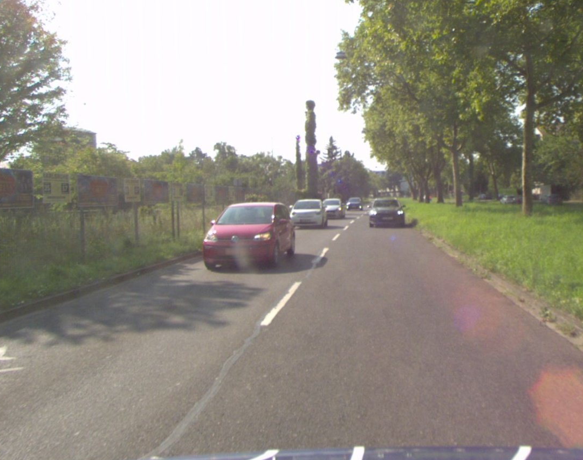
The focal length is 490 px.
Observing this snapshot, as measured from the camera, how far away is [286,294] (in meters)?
8.60

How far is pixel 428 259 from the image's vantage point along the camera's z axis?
1211 cm

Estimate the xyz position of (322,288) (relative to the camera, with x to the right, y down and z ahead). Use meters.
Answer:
(0.64, 1.06, 8.98)

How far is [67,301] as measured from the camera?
8593 mm

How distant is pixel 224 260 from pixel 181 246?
15.6 feet

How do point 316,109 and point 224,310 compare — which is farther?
point 316,109

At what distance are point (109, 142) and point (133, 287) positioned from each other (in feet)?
147

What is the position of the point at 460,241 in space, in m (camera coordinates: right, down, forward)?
(4.81, 0.31, 13.24)

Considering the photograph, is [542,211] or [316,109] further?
[316,109]

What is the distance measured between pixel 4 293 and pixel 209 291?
3070 millimetres

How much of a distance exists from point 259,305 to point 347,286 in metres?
1.93

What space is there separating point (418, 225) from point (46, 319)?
19.3 meters

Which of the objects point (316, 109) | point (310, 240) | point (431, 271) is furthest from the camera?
point (316, 109)

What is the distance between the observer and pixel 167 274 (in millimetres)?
11644

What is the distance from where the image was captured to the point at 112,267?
452 inches

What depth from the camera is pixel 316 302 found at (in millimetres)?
7805

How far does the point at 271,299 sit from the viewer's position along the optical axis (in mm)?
8298

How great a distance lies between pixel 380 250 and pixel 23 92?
12.1 metres

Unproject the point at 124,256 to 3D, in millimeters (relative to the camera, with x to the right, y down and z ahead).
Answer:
(-3812, 614, 12429)

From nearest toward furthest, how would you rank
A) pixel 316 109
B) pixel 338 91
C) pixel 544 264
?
pixel 544 264, pixel 338 91, pixel 316 109

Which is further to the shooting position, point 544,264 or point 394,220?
point 394,220

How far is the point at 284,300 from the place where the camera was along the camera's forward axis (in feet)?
26.8

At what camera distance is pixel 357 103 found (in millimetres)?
34433
